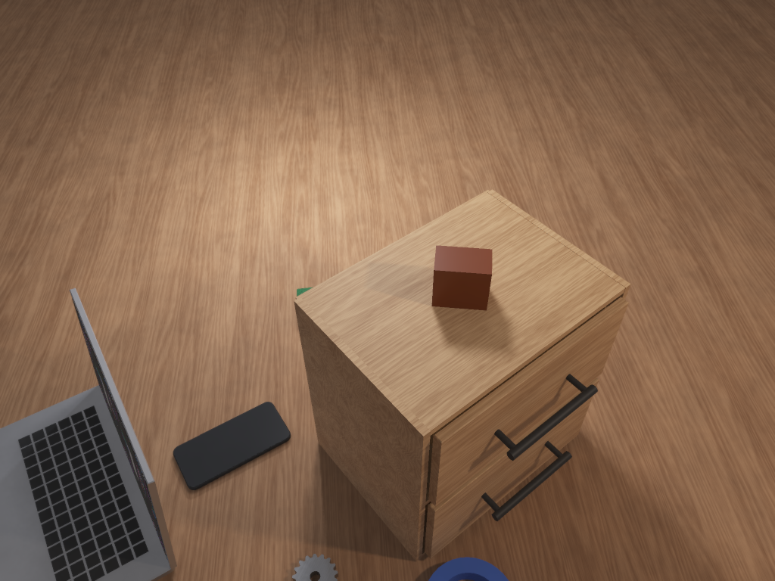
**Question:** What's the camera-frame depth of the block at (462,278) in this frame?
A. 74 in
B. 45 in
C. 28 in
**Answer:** C

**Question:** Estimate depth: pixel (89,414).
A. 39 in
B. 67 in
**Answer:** A

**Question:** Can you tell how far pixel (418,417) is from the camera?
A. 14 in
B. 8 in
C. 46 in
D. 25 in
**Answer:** D

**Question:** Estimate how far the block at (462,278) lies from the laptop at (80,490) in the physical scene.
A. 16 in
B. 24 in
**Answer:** B

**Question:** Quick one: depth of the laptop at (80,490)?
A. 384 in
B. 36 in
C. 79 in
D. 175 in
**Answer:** B

